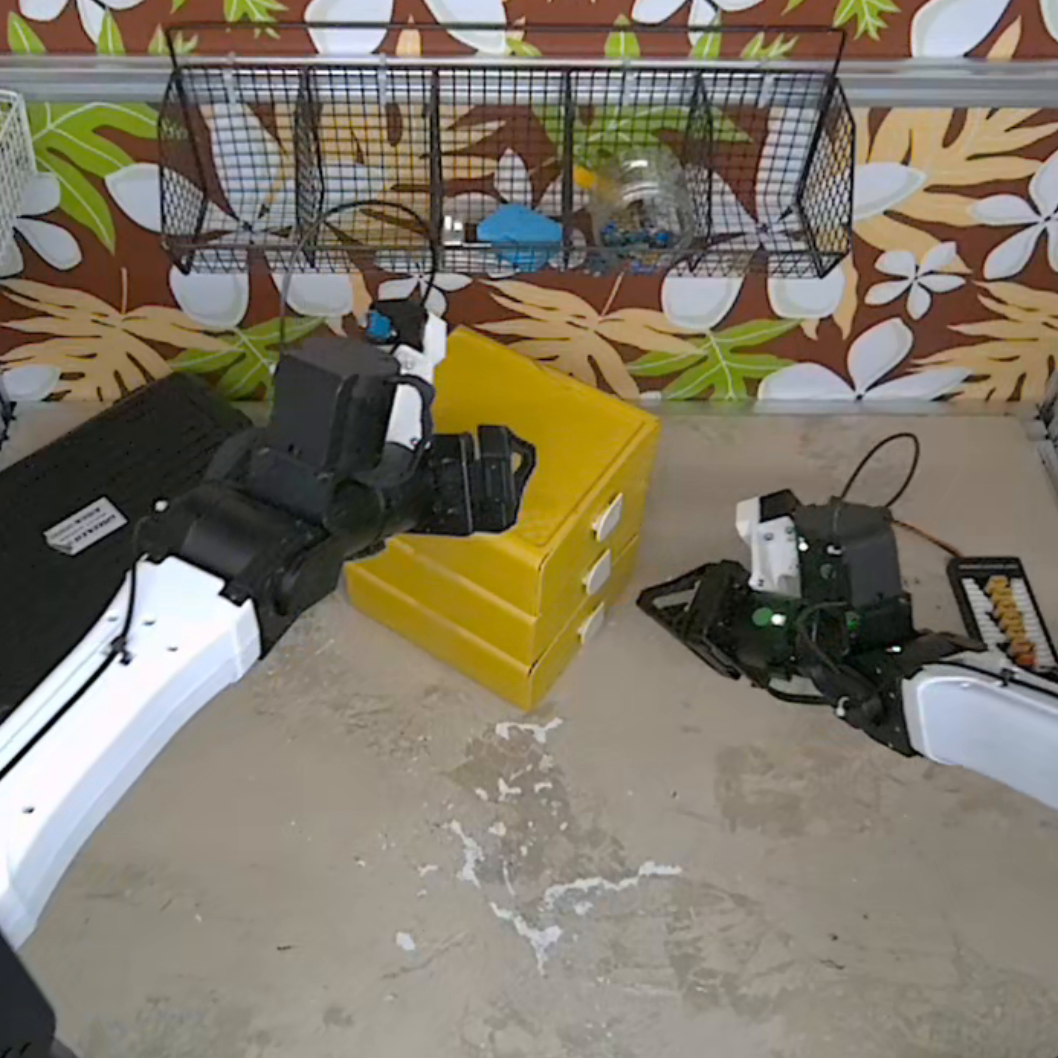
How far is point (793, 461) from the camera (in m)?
1.21
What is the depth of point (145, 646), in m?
0.52
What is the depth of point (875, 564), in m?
0.73
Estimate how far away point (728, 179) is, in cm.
102.4
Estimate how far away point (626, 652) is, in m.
1.03
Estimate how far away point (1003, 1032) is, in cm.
83.1
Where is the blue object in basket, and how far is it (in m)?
(524, 238), 0.957 m
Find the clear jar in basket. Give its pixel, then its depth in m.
(645, 211), 0.995 m
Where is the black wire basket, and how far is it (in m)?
(339, 148), 0.992 m
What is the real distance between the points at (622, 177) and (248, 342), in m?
0.47
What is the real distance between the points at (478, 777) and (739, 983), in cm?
26.1
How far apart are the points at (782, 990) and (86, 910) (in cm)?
54.9
